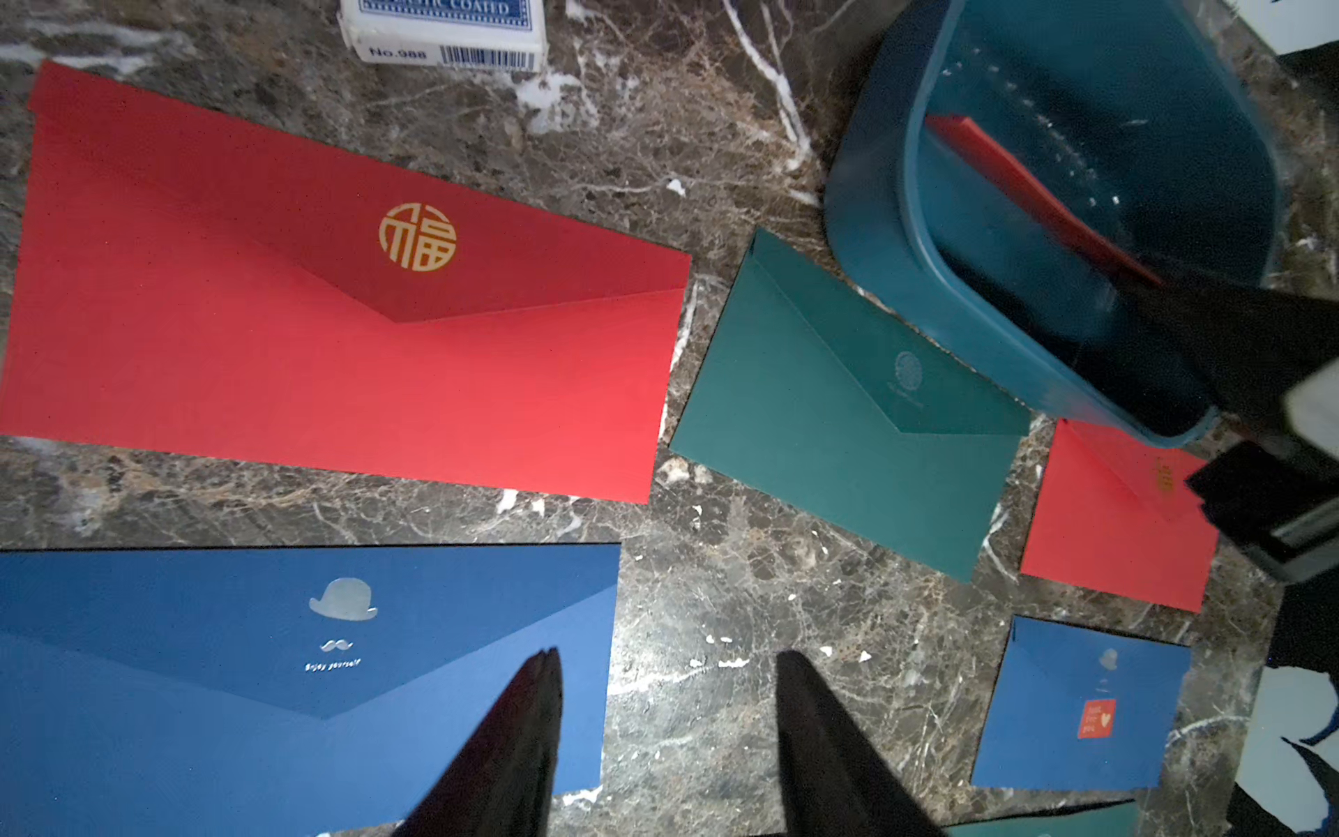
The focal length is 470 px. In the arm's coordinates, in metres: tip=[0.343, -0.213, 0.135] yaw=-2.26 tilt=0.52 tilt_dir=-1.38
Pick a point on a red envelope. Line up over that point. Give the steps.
Red envelope: pixel (276, 300)
Going straight down, the gripper lands at: (564, 508)
Gap right in the image ≈ -0.102 m
Gap up in the image ≈ 0.082 m
Image right, in the arm's axes = (cos(yaw), sin(yaw)) = (cos(-2.26), sin(-2.26)) = (-0.636, -0.772)
Image up, in the arm's axes = (-sin(yaw), cos(yaw)) = (0.772, -0.636)
Move = gap right × image right + gap up × image up = -0.102 × (-0.636, -0.772) + 0.082 × (0.772, -0.636) = (0.128, 0.027) m
Target = tip + move = (0.343, -0.213) + (0.128, 0.027) = (0.471, -0.186) m
Length of the move = √(0.128² + 0.027²) = 0.131 m
Lined up to begin with (within 0.02 m)? 0.131 ≥ 0.02, so no
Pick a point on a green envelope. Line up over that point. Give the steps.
Green envelope: pixel (848, 420)
Going straight down, the gripper lands at: (564, 508)
Gap right in the image ≈ 0.152 m
Gap up in the image ≈ 0.032 m
Image right, in the arm's axes = (cos(yaw), sin(yaw)) = (cos(-2.26), sin(-2.26)) = (-0.636, -0.772)
Image up, in the arm's axes = (-sin(yaw), cos(yaw)) = (0.772, -0.636)
Move = gap right × image right + gap up × image up = 0.152 × (-0.636, -0.772) + 0.032 × (0.772, -0.636) = (-0.072, -0.138) m
Target = tip + move = (0.343, -0.213) + (-0.072, -0.138) = (0.271, -0.351) m
Length of the move = √((-0.072)² + (-0.138)²) = 0.156 m
Lined up to begin with (within 0.02 m)? 0.156 ≥ 0.02, so no
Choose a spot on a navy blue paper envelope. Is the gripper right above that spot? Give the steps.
Navy blue paper envelope: pixel (1081, 716)
Going straight down, the gripper lands at: (564, 508)
Gap right in the image ≈ 0.366 m
Gap up in the image ≈ -0.178 m
Image right, in the arm's axes = (cos(yaw), sin(yaw)) = (cos(-2.26), sin(-2.26)) = (-0.636, -0.772)
Image up, in the arm's axes = (-sin(yaw), cos(yaw)) = (0.772, -0.636)
Move = gap right × image right + gap up × image up = 0.366 × (-0.636, -0.772) + (-0.178) × (0.772, -0.636) = (-0.370, -0.169) m
Target = tip + move = (0.343, -0.213) + (-0.370, -0.169) = (-0.027, -0.382) m
Length of the move = √((-0.370)² + (-0.169)²) = 0.407 m
Lined up (within 0.02 m)? 0.407 ≥ 0.02, so no
